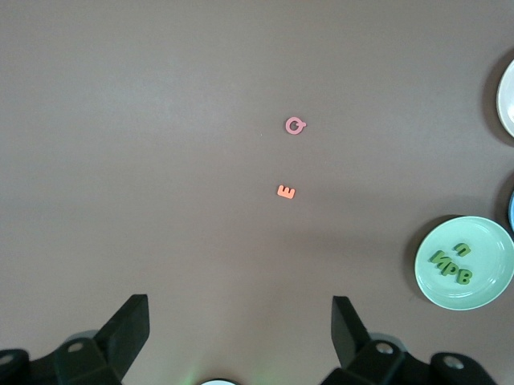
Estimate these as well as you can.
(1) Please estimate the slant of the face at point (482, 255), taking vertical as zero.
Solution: approx. 87 deg
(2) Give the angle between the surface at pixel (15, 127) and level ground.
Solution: approx. 0 deg
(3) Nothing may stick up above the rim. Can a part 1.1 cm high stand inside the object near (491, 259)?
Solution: yes
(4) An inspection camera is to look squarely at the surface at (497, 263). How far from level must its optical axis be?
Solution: approx. 65 deg
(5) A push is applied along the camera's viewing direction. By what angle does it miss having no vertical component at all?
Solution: approx. 81 deg
